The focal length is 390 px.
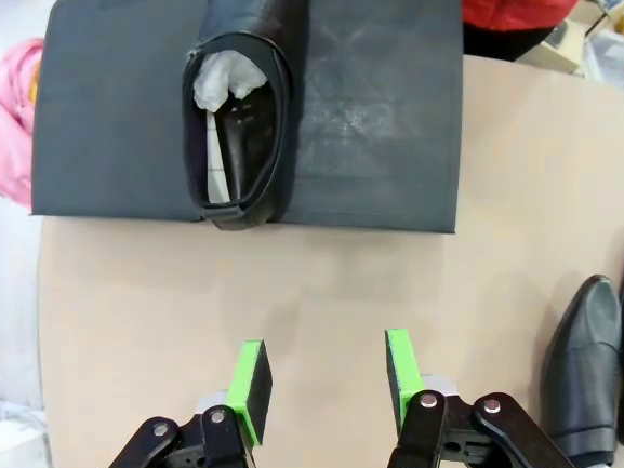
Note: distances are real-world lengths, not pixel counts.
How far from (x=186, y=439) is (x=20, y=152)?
33.04 inches

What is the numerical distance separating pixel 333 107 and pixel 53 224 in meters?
0.36

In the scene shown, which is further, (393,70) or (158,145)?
(158,145)

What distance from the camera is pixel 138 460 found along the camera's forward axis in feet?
0.27

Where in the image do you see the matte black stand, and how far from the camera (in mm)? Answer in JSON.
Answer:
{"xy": [374, 112], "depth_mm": 313}

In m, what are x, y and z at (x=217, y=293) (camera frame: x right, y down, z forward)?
(-0.096, 0.060, 0.389)

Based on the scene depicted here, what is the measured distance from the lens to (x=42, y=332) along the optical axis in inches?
15.79

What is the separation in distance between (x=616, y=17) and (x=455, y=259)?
1.57 meters

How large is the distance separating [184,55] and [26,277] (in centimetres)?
158.7

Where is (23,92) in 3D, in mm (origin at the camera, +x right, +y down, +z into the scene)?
(-592, -295, 612)

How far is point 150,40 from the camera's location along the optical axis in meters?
0.32

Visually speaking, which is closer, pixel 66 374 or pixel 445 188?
pixel 445 188

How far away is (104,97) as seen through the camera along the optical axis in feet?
1.09

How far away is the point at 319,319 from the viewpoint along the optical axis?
37.9 centimetres

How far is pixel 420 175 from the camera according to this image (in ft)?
1.04

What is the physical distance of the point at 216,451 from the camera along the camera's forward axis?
0.09 metres

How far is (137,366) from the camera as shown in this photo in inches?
15.23

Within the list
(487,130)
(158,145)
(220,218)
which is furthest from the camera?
(487,130)
